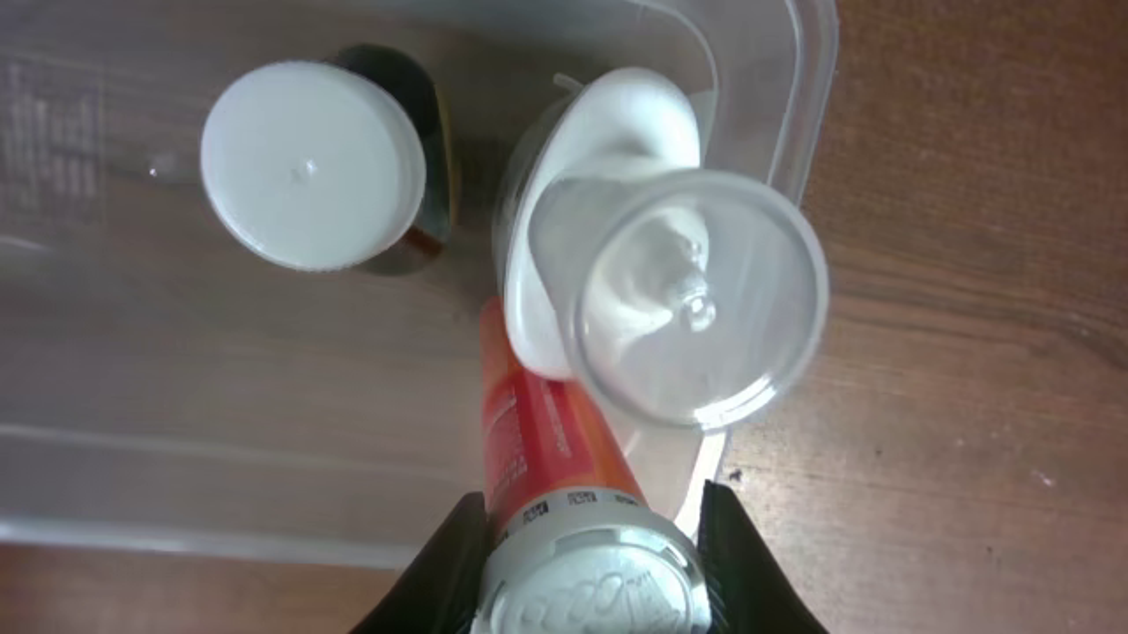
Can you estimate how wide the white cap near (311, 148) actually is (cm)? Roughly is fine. About 3 cm, judging by the image.
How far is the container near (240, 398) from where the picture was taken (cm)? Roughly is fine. About 21 cm from the camera.
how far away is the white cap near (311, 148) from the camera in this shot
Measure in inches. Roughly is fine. Roughly 3 in from the viewpoint.
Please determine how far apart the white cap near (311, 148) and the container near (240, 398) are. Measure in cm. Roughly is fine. About 16 cm apart.
